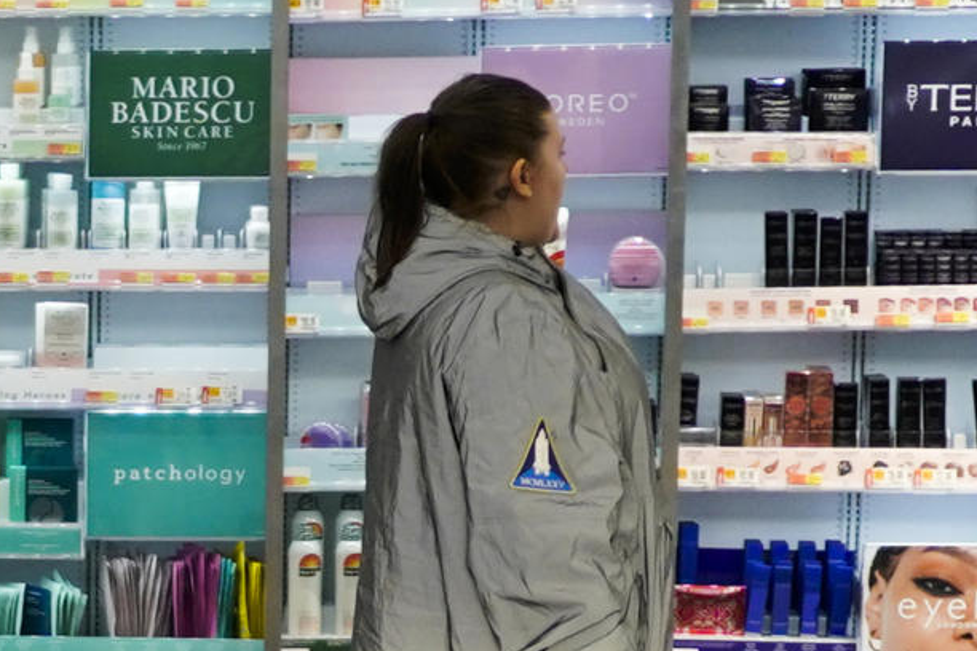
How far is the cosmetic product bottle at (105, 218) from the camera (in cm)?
462.1
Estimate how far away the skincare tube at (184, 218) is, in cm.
463.3
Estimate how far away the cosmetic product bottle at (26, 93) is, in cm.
462.9
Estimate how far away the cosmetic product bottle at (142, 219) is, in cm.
462.5
